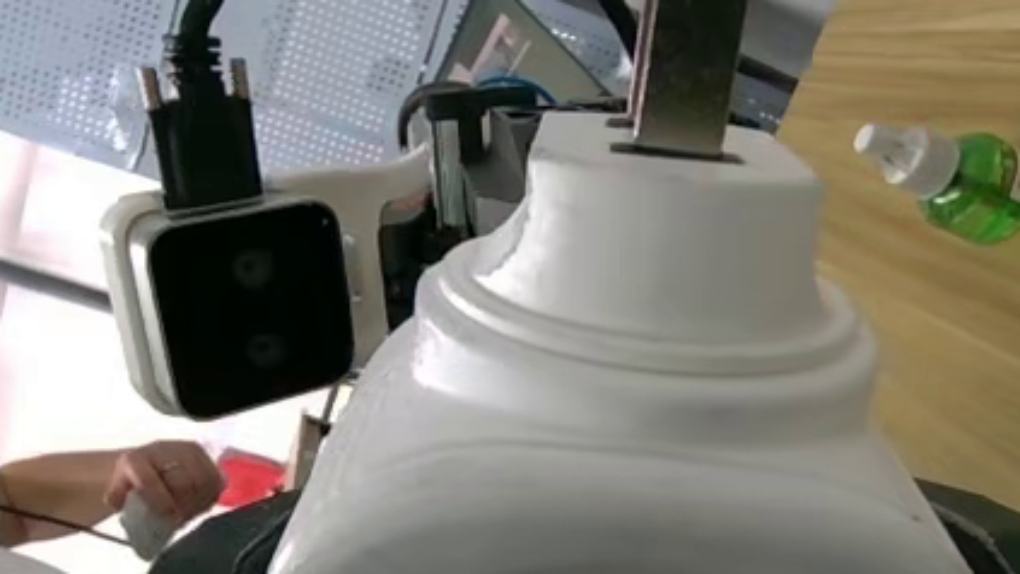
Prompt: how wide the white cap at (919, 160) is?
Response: Probably around 27 millimeters.

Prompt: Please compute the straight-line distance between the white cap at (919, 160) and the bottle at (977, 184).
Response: Straight line: 28 millimeters.

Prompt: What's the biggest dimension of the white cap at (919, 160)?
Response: 46 millimeters end to end.

